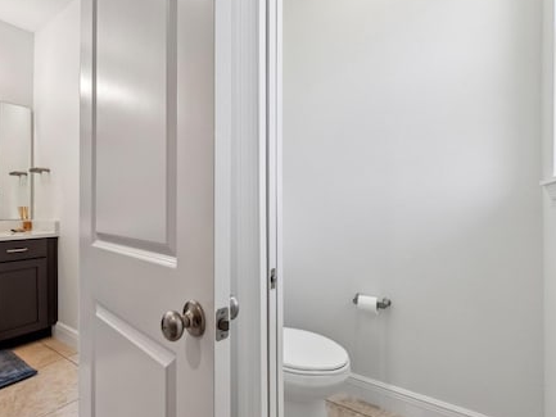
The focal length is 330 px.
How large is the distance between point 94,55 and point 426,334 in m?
1.71

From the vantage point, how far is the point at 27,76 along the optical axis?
278 centimetres

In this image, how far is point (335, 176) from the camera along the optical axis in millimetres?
1799

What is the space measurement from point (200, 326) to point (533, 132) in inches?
58.2

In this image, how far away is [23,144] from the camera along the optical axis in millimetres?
2728

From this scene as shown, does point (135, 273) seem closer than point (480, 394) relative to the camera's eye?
Yes

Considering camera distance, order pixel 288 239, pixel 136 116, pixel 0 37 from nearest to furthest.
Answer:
pixel 136 116 < pixel 288 239 < pixel 0 37

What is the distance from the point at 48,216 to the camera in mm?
2655

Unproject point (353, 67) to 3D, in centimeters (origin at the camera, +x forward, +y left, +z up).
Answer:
(175, -41, 75)

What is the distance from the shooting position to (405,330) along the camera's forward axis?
1.59 m

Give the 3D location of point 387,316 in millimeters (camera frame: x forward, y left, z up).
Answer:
(1643, -557, -550)

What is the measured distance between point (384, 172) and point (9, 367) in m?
2.56

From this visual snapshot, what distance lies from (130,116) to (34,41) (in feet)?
9.64

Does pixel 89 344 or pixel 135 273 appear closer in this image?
pixel 135 273

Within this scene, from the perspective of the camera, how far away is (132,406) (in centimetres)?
75

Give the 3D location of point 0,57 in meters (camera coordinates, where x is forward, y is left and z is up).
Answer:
(2.64, 2.20, 1.20)

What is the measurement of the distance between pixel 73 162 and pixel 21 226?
0.85m

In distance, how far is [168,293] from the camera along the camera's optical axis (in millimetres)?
633

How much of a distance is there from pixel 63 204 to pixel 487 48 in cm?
285

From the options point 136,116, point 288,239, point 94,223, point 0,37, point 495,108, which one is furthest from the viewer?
point 0,37

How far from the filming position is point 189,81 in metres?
0.57

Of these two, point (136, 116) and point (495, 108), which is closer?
point (136, 116)

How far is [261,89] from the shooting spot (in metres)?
0.77
